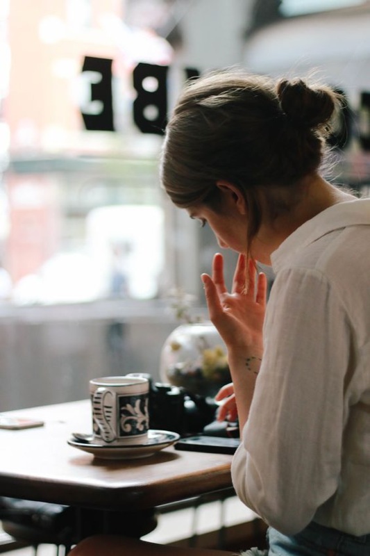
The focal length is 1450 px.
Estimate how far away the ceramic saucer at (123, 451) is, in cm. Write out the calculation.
Opposite edges: (67, 443), (179, 439)
Physical size ≈ 15.2 cm
Size in pixels = √((179 − 67)² + (443 − 439)²) = 112 px
Depth = focal length × physical size ÷ size in pixels = 1450 × 15.2 ÷ 112 = 196.8 cm
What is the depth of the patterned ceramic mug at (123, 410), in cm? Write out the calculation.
Opposite edges: (119, 376), (119, 444)
Physical size ≈ 9.4 cm
Size in pixels = 444 − 376 = 68 px
Depth = focal length × physical size ÷ size in pixels = 1450 × 9.4 ÷ 68 = 200.4 cm
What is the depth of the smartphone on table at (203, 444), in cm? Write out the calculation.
Opposite edges: (177, 441), (238, 447)
Physical size ≈ 8.6 cm
Size in pixels = √((238 − 177)² + (447 − 441)²) = 61 px
Depth = focal length × physical size ÷ size in pixels = 1450 × 8.6 ÷ 61 = 204.4 cm
